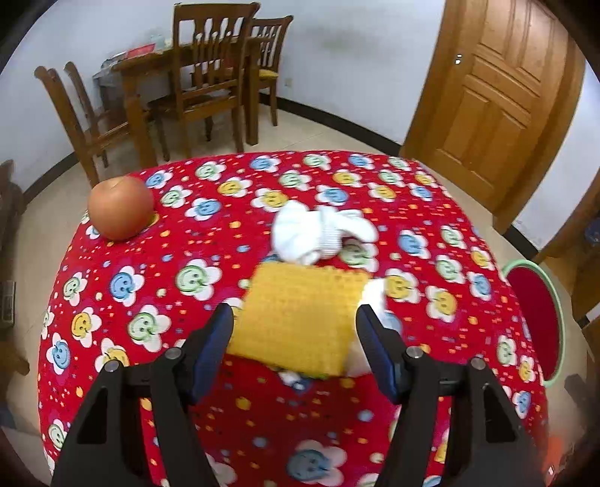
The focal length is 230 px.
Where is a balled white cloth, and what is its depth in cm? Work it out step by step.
Location: (305, 235)
Endpoints: (320, 258), (328, 206)
Size in the image = √((328 − 320)² + (258 − 206)²) = 53 px
Actual size ≈ 4.4 cm
Depth = focal length × actual size / size in the image = 230 × 4.4 / 53 = 19.1 cm
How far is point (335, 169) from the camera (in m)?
0.30
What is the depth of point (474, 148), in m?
1.17
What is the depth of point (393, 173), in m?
0.32
